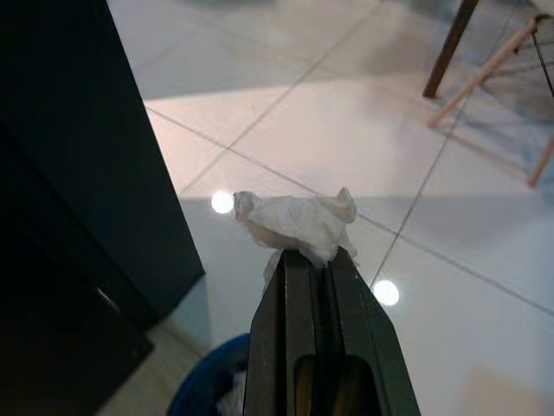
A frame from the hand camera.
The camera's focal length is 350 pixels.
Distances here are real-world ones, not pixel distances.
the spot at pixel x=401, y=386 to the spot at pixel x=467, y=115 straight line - 1272 mm
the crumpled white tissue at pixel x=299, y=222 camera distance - 92 mm
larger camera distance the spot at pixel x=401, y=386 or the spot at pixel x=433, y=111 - the spot at pixel x=433, y=111
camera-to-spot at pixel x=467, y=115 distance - 1139 mm
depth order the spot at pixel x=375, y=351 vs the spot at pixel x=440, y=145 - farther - the spot at pixel x=440, y=145
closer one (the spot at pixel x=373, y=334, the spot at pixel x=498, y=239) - the spot at pixel x=373, y=334
